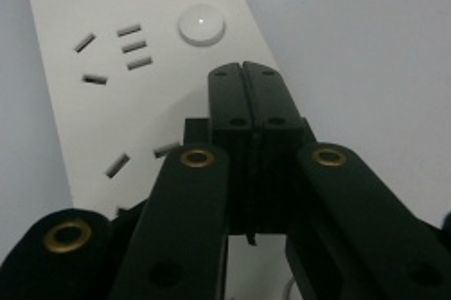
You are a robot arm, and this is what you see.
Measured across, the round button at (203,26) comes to 15 millimeters.
